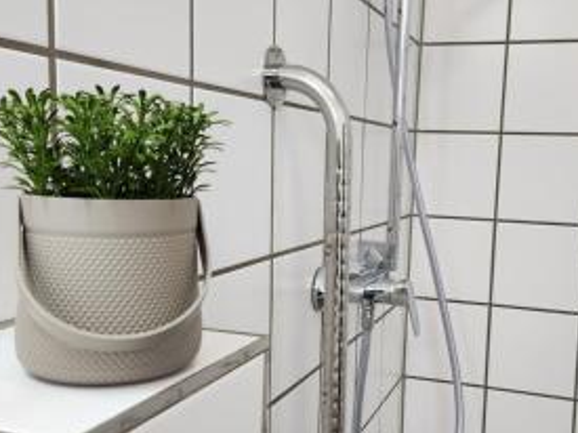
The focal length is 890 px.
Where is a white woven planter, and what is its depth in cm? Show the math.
Position in the image: (108, 289)
Edges: (15, 341), (204, 234)
Apparent size = √((204 - 15)² + (341 - 234)²) = 217 px
Physical size ≈ 13.6 cm
Depth = focal length · physical size / apparent size = 890 · 13.6 / 217 = 55.8 cm
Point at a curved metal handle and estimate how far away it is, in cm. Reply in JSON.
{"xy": [331, 286], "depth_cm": 90.4}
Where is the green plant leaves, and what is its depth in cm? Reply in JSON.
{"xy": [101, 143], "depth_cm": 55.8}
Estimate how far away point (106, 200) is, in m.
0.551
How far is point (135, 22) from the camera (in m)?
0.737
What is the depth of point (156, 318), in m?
0.575
